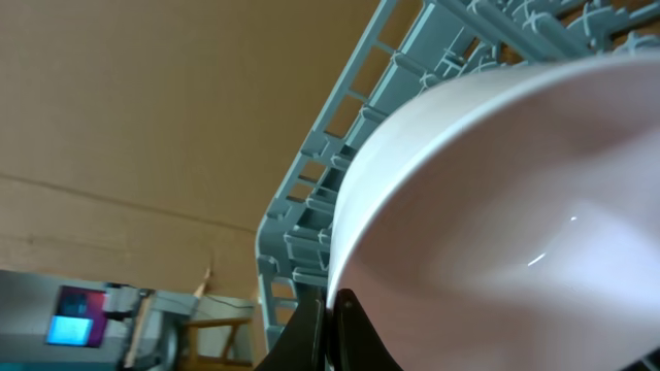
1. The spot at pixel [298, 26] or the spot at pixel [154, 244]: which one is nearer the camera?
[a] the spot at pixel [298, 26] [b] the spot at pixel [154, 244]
[a] the spot at pixel [298, 26]
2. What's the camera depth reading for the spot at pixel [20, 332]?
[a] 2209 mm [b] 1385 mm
[a] 2209 mm
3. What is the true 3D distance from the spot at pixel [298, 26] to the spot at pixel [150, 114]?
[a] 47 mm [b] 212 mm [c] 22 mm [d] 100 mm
[b] 212 mm
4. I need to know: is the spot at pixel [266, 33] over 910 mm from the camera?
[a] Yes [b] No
[b] No
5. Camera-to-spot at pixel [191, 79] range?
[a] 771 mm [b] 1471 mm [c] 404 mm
[c] 404 mm
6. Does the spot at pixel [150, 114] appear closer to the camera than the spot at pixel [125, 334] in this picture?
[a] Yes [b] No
[a] Yes
